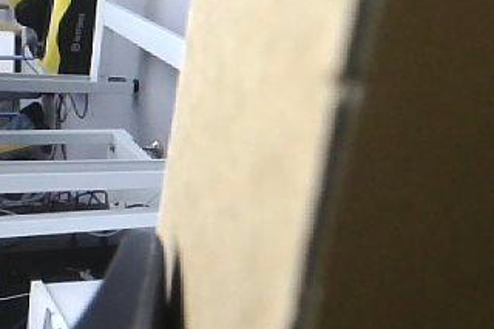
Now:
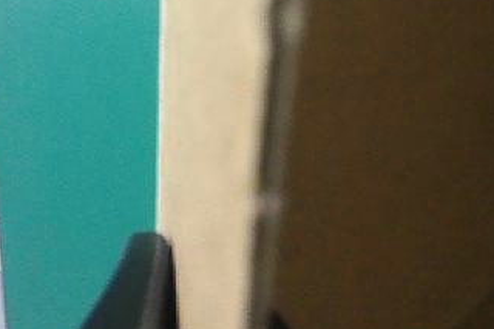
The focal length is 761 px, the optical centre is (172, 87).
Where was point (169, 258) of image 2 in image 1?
on the gripper
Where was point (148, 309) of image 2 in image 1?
on the gripper
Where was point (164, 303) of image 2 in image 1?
on the gripper
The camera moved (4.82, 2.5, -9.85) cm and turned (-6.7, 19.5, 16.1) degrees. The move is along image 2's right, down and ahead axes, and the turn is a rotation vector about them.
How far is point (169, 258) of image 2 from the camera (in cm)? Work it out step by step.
Same point in image 1: it moves with the camera, so can't triangulate
Depth ≈ 10.5 cm
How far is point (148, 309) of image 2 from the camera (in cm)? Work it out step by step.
Same point in image 1: it moves with the camera, so can't triangulate
Depth ≈ 9.1 cm
